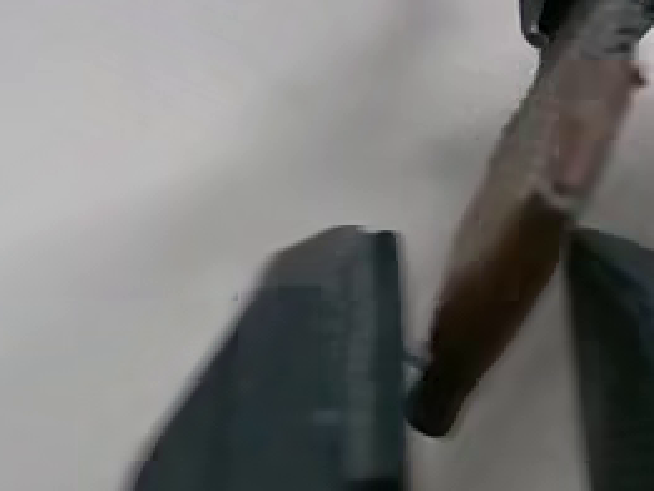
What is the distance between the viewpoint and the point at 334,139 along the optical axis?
0.236 meters

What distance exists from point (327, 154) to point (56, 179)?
0.063m

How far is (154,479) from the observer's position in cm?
6.9

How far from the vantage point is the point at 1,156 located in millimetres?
198

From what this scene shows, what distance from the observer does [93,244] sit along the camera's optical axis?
0.187 metres

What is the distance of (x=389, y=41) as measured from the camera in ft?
0.907

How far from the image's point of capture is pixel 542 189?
0.264 ft

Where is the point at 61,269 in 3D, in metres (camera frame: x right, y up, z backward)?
(-0.047, -0.004, -0.180)

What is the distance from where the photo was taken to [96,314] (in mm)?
175

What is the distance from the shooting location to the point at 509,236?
8.1 cm

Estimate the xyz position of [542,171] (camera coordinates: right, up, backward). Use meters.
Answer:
(0.018, 0.006, -0.082)

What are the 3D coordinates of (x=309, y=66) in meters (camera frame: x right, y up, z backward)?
(-0.005, 0.046, -0.257)

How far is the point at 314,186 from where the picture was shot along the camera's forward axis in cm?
22.0
